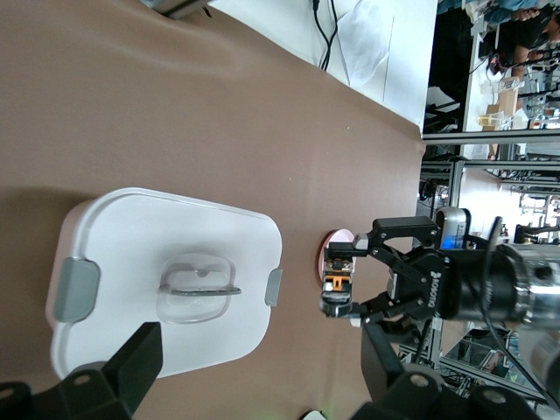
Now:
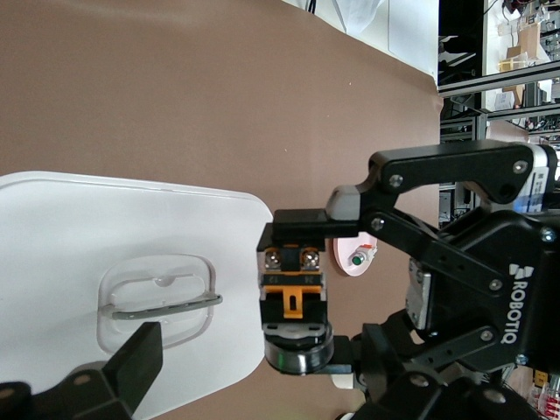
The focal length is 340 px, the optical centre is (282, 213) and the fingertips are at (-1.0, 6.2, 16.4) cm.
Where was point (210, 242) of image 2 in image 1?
[235, 249]
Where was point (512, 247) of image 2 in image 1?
[431, 264]
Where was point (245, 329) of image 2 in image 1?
[249, 317]
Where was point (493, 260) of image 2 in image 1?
[423, 269]
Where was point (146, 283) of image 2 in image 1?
[190, 273]
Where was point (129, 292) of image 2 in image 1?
[179, 277]
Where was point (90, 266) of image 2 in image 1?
[158, 256]
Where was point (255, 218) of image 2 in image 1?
[267, 233]
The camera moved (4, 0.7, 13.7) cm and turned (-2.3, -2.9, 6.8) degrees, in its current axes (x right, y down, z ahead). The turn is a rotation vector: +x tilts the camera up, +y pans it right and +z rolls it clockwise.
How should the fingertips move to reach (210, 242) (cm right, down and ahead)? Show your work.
Match in image 1: (235, 249)
Lens distortion: small
Without the rotation = (235, 249) rotated by (2.3, 2.9, -6.8) degrees = (256, 239)
Disparity in x = 256 - 210 = 46 px
Pixels from centre = 256 - 282 = -26 px
Depth = (focal length * move right - pixels from centre * move ahead) / disparity = (340 * 4 - (-26) * 13.7) / 46 = (1360 - (-356.2)) / 46 = 1716.2 / 46 = 37.3 cm
Right of the camera = (x - centre x) * depth / focal length = (210 - 282) * 37.3 / 340 = -7.9 cm
Down from the camera = (y - centre y) * depth / focal length = (242 - 213) * 37.3 / 340 = 3.2 cm
Offset = (right, down, depth) - fingertips = (-7.9, 3.2, 37.3) - (-1.0, 6.2, 16.4) = (-6.9, -3.0, 20.9) cm
Between the fingers? no
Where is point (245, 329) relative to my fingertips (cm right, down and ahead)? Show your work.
Match in image 1: (249, 317)
Lens distortion: small
Without the rotation = (249, 317) rotated by (2.3, 2.9, -6.8) degrees = (278, 304)
Disparity in x = 278 - 245 = 33 px
Pixels from centre = 278 - 282 = -4 px
Depth = (focal length * move right - pixels from centre * move ahead) / disparity = (340 * 4 - (-4) * 13.7) / 33 = (1360 - (-54.8)) / 33 = 1414.8 / 33 = 42.9 cm
Right of the camera = (x - centre x) * depth / focal length = (245 - 282) * 42.9 / 340 = -4.7 cm
Down from the camera = (y - centre y) * depth / focal length = (329 - 213) * 42.9 / 340 = 14.6 cm
Offset = (right, down, depth) - fingertips = (-4.7, 14.6, 42.9) - (-1.0, 6.2, 16.4) = (-3.7, 8.4, 26.5) cm
Between the fingers? no
